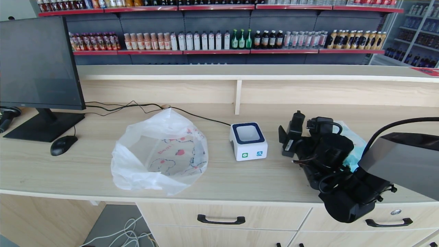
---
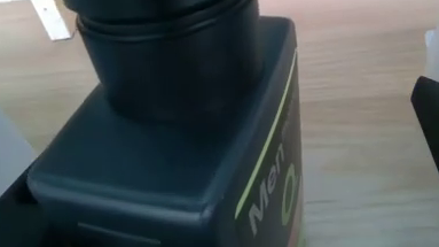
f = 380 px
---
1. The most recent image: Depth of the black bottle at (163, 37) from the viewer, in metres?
0.056 m
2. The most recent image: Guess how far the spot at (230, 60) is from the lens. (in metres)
0.063 m
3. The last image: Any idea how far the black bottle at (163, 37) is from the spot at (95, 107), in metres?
0.024 m
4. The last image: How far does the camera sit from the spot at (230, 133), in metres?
0.062 m
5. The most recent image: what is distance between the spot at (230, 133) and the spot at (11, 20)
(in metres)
0.351 m
